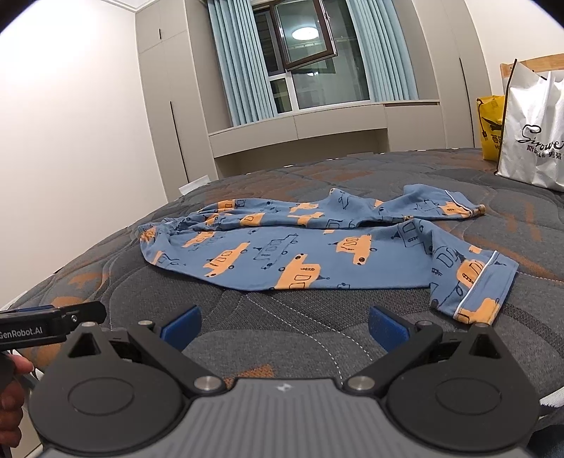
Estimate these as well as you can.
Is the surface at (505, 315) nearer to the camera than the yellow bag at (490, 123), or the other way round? The surface at (505, 315) is in front.
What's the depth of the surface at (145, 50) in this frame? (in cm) Roughly 160.3cm from the viewpoint.
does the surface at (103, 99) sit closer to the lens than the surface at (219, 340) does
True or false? False
